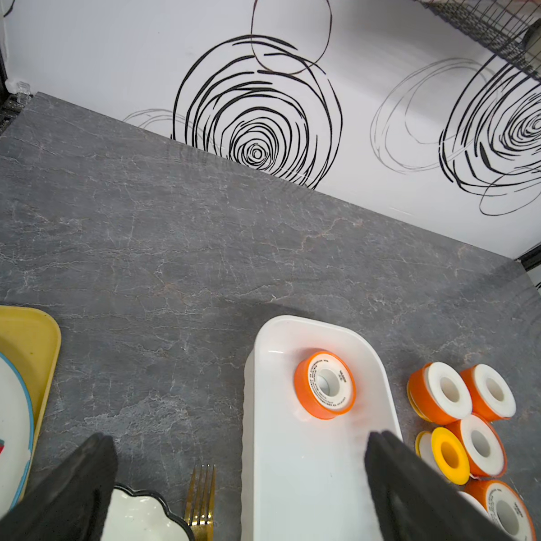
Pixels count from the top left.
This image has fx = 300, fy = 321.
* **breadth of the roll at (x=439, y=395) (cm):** 7.9
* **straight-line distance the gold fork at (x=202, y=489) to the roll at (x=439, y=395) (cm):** 31.1
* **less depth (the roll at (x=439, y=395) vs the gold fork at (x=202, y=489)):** gold fork
